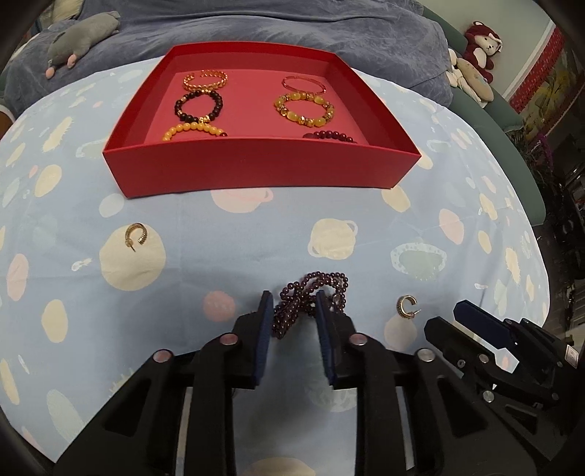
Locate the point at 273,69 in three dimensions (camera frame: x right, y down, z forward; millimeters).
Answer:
(-29, -252, 268)

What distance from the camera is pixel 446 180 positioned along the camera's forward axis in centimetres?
24.5

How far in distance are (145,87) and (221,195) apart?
13.8 centimetres

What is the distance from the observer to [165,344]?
0.348 feet

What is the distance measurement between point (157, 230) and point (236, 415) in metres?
0.129

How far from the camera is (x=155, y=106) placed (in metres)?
0.177

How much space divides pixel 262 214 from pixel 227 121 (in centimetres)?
11.4

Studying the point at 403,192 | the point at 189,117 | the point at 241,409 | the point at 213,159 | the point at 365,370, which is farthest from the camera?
the point at 403,192

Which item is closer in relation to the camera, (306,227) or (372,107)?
(306,227)

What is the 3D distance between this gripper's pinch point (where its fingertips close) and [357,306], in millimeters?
47

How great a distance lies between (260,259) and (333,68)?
0.997 feet

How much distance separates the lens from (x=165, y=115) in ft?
0.603

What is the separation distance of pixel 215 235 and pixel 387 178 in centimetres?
15.1

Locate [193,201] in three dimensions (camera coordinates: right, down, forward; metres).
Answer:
(-0.071, -0.026, 0.150)

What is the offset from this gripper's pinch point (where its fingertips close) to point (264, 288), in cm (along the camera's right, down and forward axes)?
(-1.8, -0.4, 0.5)

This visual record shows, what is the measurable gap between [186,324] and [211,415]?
82 mm

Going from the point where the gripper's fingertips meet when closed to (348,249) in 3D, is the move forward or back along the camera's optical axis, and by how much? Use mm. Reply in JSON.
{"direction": "forward", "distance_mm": 31}

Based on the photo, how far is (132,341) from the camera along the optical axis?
0.100m

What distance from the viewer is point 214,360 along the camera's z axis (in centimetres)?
6.6

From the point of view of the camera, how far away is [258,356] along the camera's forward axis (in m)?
0.075

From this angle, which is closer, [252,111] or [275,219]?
[275,219]

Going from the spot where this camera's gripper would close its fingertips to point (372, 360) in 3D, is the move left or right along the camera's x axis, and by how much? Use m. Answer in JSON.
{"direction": "right", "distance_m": 0.027}

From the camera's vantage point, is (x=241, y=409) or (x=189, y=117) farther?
(x=189, y=117)

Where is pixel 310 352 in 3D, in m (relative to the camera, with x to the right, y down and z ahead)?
(0.011, 0.069, 0.124)

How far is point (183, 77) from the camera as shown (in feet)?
0.736

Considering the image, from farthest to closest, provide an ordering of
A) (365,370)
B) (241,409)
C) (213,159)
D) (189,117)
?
(189,117) > (213,159) > (241,409) > (365,370)

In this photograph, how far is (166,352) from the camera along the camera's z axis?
0.067 metres
